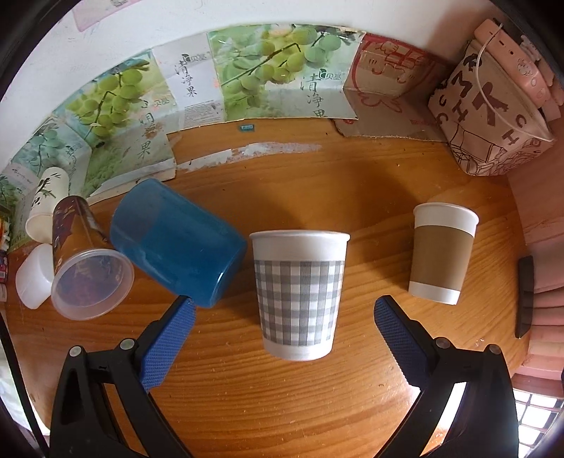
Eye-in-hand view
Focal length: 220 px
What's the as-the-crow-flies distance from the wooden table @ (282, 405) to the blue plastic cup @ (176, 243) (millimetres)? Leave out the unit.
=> 176
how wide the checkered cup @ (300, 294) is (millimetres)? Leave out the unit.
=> 56
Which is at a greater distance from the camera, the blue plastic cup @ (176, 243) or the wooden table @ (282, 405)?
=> wooden table
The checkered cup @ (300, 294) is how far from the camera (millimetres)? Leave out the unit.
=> 127
